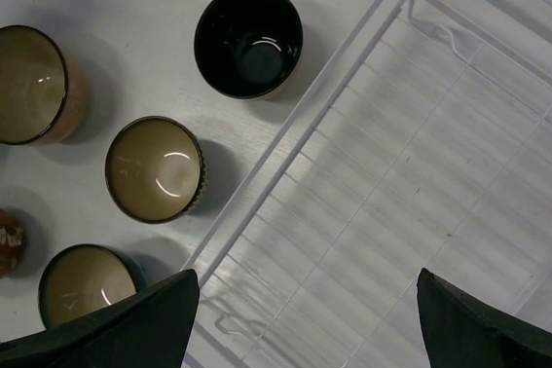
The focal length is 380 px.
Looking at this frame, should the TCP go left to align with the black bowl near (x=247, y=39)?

yes

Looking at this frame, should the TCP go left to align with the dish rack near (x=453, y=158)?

no

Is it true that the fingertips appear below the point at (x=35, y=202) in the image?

yes

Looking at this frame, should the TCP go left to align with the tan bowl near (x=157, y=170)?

yes

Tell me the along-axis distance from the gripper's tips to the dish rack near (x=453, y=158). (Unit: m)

0.236 meters

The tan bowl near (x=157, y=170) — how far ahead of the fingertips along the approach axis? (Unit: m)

0.258 meters

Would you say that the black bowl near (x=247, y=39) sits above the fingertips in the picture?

yes

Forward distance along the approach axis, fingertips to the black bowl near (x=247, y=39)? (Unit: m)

0.346 meters

